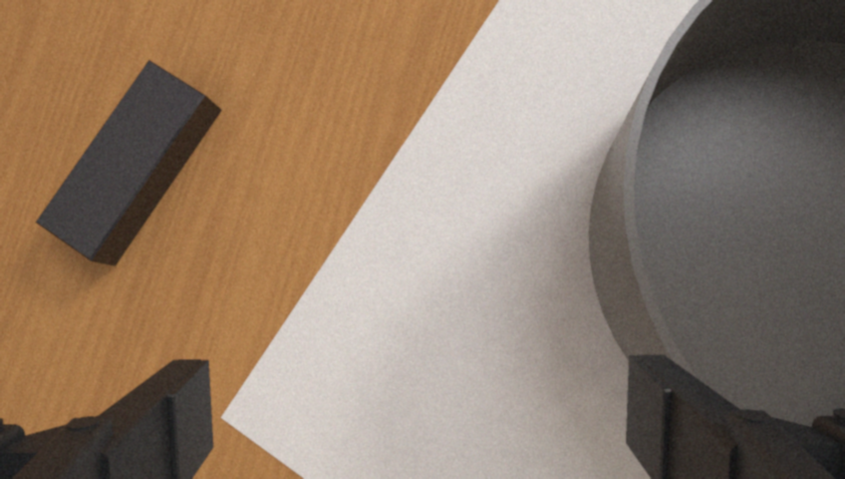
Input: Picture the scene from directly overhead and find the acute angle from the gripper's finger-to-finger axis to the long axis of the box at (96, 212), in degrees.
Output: 57 deg
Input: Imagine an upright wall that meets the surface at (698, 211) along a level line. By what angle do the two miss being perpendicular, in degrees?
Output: 0 deg
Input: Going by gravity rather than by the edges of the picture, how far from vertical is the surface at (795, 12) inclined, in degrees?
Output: 2 deg
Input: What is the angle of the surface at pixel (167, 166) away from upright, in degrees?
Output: 0 deg
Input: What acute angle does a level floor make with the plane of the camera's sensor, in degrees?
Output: 10 deg
